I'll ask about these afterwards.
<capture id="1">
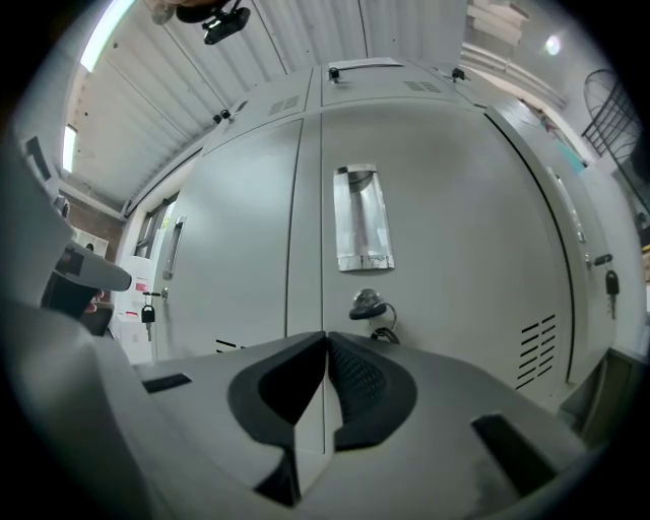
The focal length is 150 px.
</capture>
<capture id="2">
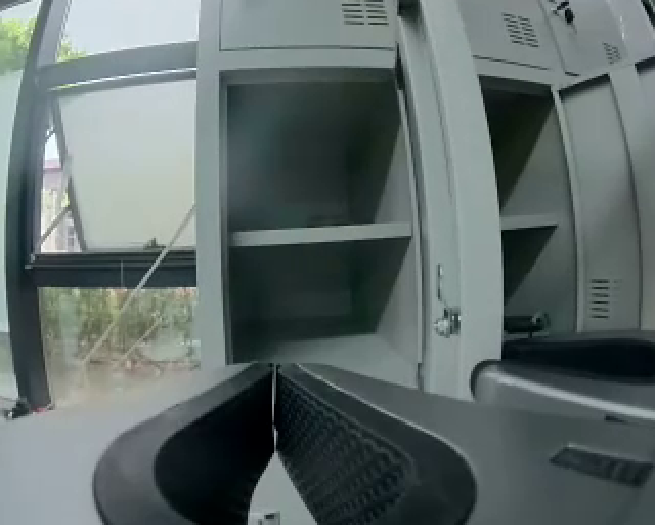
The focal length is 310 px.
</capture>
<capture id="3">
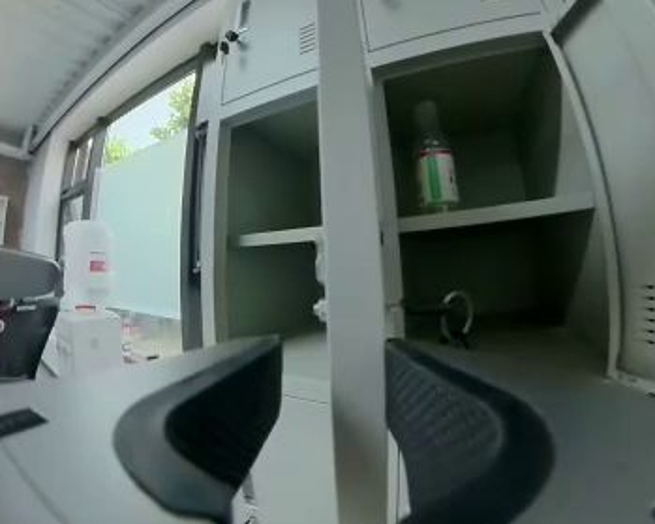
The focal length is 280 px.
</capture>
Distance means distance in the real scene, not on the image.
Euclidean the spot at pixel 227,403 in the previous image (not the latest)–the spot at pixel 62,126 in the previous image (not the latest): 161cm.
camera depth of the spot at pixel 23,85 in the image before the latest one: 78cm.
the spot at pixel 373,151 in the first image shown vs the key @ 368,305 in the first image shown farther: The spot at pixel 373,151 in the first image shown.
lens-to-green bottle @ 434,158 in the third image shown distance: 39cm.
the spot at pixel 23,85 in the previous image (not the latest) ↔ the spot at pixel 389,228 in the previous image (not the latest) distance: 157cm.
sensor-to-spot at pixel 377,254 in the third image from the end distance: 11cm.
